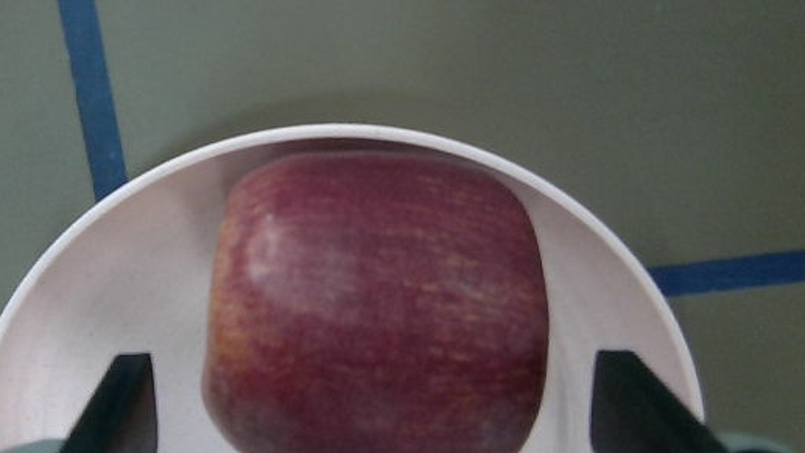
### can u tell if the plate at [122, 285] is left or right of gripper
Left.

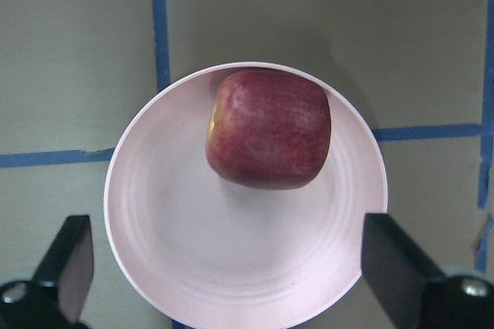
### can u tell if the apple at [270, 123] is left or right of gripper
Right.

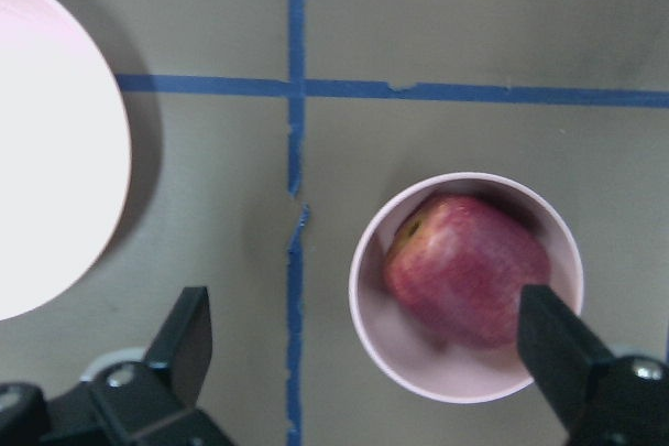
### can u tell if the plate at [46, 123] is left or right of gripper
Left.

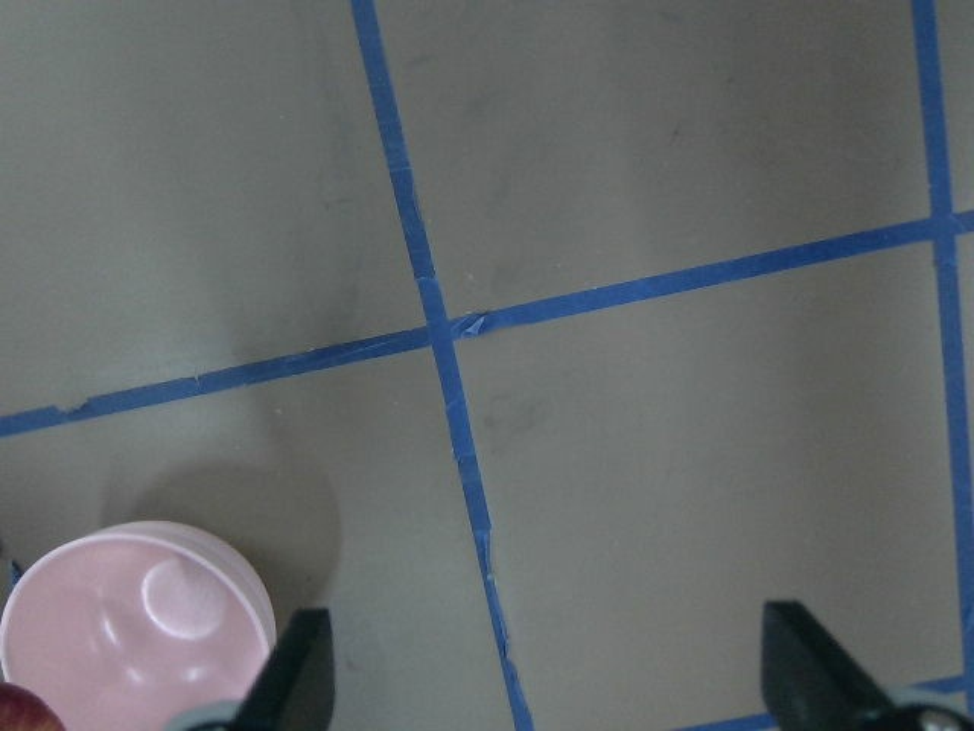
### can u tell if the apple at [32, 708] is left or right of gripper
Left.

